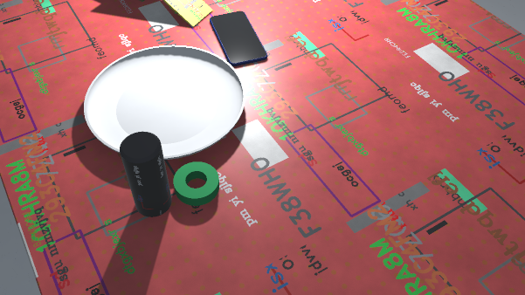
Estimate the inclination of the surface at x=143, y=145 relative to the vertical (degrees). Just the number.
90

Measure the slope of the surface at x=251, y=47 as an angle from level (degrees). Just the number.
0

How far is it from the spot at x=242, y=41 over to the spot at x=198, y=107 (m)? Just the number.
0.188

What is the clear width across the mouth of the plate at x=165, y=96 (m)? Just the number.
0.263

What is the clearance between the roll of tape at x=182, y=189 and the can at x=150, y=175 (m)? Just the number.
0.008

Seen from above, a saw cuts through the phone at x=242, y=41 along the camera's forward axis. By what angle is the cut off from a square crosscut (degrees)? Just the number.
71

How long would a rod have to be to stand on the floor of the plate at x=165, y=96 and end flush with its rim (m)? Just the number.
0.023

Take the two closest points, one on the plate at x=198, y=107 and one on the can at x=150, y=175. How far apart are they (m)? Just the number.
0.037

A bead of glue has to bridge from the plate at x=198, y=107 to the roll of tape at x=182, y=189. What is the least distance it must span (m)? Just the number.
0.013

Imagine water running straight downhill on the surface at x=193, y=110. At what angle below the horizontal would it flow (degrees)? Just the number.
0

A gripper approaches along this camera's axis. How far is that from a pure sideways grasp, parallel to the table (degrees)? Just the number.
50

